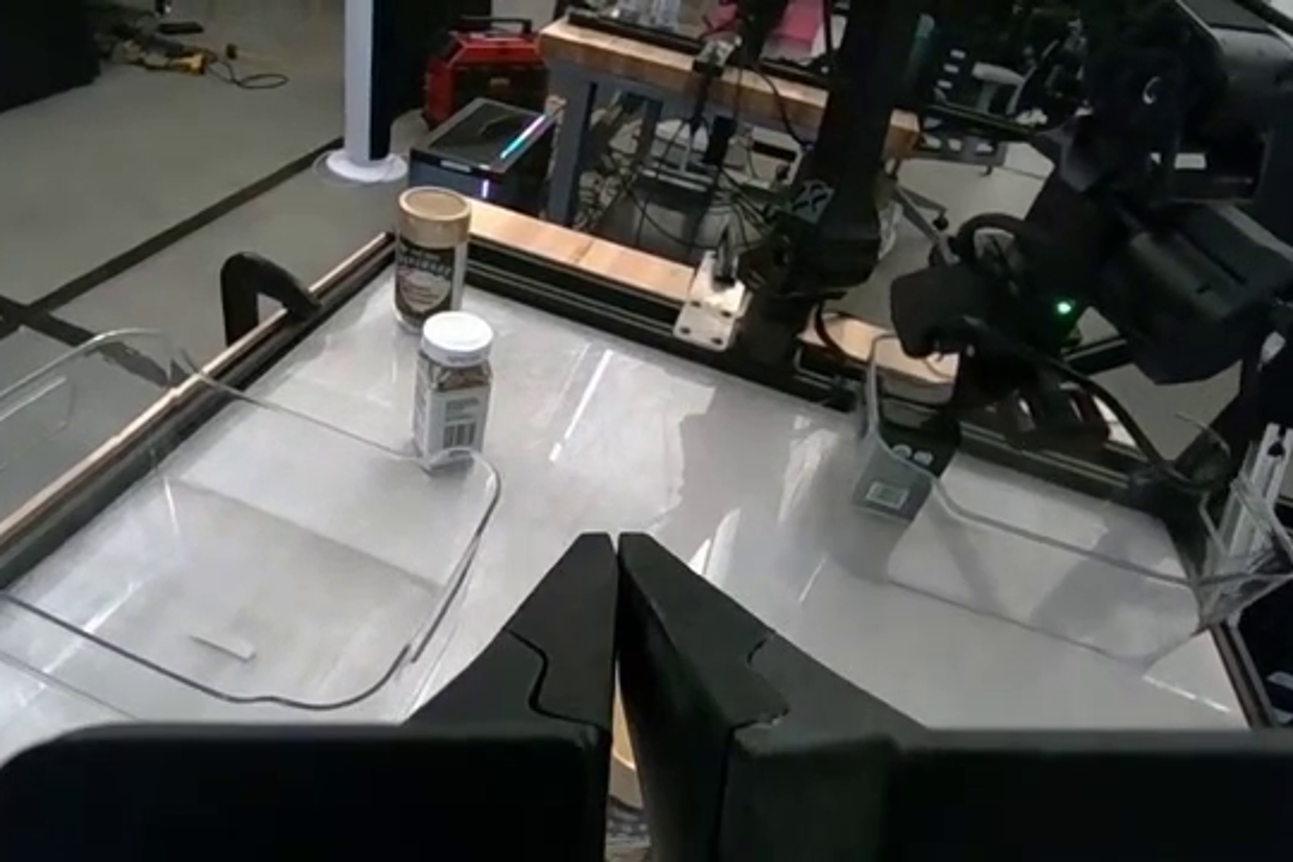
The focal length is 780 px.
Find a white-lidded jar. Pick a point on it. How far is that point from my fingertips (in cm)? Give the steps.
Where the fingertips would meet: pixel (620, 573), depth ≈ 11.0 cm
White-lidded jar: pixel (451, 417), depth ≈ 52.5 cm
Forward = object depth - fingertip depth = 52.5 - 11.0 = 41.5 cm
Right of the fingertips ≈ -7.6 cm
Down from the fingertips ≈ -3.3 cm
Straight-line distance = sqrt(forward^2 + right^2 + down^2) = sqrt(41.5^2 + (-7.6)^2 + (-3.3)^2) = 42.3 cm
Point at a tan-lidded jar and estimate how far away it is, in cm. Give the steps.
Location: (434, 207)
Edge pixels: (396, 256), (465, 261)
Span in the image = sqrt((465 - 396)^2 + (261 - 256)^2) = 69 px
Physical span ≈ 5.8 cm
Depth = focal length * physical span / span in the image = 780 * 5.8 / 69 = 65.6 cm
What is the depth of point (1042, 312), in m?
0.455
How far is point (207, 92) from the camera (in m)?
3.444
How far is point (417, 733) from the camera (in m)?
0.034
